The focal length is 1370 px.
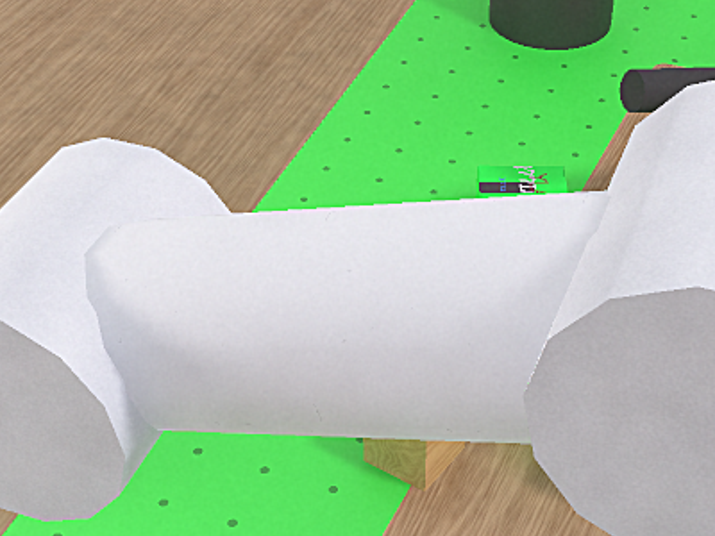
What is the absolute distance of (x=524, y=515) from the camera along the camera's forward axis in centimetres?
61.6

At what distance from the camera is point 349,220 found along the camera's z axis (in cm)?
32.0

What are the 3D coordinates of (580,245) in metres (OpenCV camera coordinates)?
(0.046, -0.005, 0.281)

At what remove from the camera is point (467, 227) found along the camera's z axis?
0.299 meters

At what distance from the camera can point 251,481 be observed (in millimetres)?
635

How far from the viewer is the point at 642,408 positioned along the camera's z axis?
0.846 feet

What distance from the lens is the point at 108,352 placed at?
34.1 centimetres

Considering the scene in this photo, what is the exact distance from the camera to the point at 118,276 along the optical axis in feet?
1.126

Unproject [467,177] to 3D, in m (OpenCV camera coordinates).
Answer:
(0.067, -0.055, 0.829)

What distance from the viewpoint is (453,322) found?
0.291 m

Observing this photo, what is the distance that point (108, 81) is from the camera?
2.745 m

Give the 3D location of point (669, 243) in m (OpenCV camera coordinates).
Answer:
(0.058, -0.004, 0.252)
